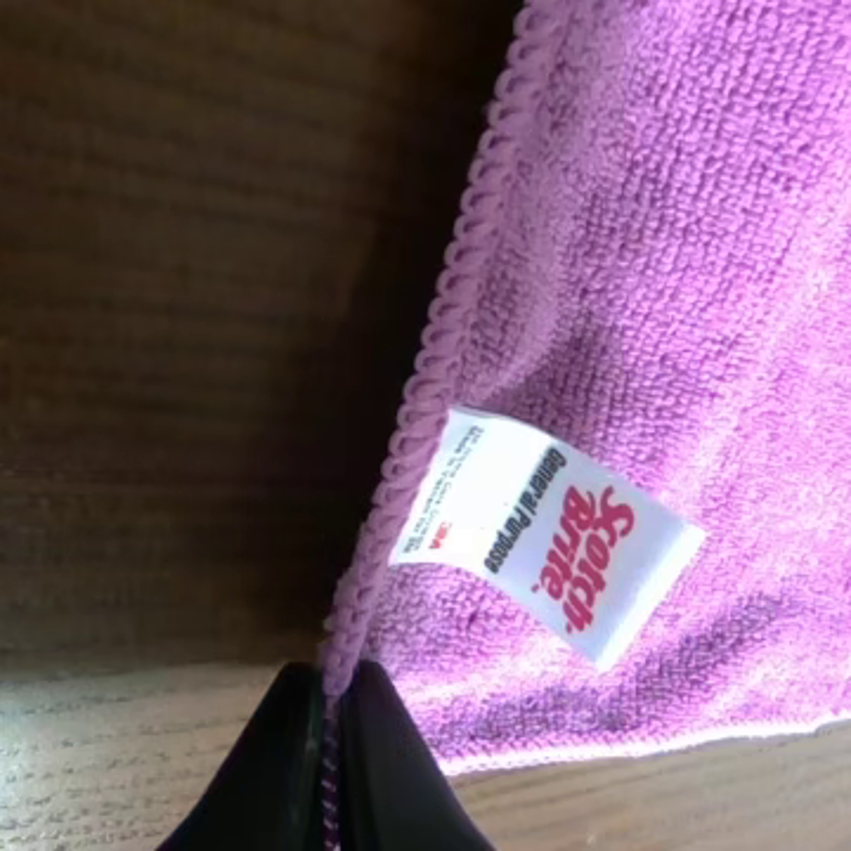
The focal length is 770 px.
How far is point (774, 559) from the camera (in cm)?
14.0
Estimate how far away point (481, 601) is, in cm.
10.8
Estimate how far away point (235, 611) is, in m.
0.095
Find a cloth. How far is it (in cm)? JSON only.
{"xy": [759, 282], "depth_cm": 11.1}
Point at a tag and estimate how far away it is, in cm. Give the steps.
Pixel: (528, 516)
Endpoints: (425, 477), (662, 596)
Apparent size = √((662 - 425)² + (596 - 477)²) = 265 px
Physical size ≈ 3.1 cm
Distance = focal length × physical size / apparent size = 770 × 3.1 / 265 = 9.0 cm
